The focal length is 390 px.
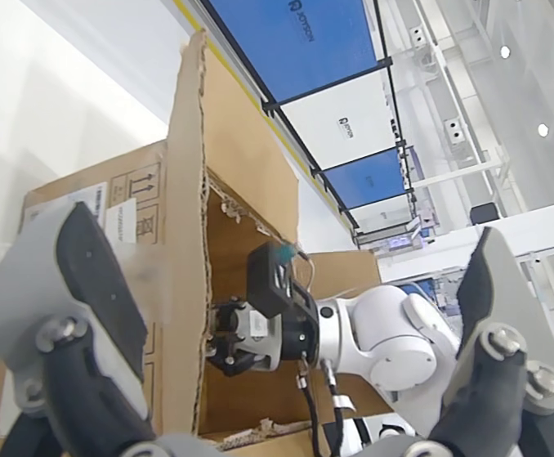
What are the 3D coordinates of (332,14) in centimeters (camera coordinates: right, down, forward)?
(37.4, -145.4, 256.2)

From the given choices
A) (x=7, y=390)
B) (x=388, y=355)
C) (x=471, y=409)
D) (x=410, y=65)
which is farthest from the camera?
(x=410, y=65)

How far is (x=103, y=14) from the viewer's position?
1604 mm

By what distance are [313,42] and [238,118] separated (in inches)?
104.17

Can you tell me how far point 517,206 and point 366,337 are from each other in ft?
22.62

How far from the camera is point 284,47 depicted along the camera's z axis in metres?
2.80

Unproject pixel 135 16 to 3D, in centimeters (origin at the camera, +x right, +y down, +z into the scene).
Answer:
(-68.2, -101.7, 182.5)

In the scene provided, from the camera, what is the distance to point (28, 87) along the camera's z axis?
0.39 meters

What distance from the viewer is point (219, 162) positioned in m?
0.39

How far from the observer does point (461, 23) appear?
6375 millimetres

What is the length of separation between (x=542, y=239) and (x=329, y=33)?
3.52 metres

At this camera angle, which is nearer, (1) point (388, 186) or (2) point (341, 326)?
(2) point (341, 326)

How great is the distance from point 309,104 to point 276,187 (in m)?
3.00

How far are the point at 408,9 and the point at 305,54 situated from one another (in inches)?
168.80

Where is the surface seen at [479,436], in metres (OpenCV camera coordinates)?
(0.035, 0.036, 0.067)

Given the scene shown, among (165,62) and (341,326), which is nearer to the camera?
(341,326)

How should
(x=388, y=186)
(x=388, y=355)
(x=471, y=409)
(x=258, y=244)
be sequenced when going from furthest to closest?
(x=388, y=186)
(x=258, y=244)
(x=388, y=355)
(x=471, y=409)

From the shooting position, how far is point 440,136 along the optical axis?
20.205ft

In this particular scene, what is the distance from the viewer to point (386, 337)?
411mm

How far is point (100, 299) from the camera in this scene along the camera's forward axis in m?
0.10

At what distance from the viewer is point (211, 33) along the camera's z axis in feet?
8.54

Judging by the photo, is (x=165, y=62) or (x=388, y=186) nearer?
(x=165, y=62)

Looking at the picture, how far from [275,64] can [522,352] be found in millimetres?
3130
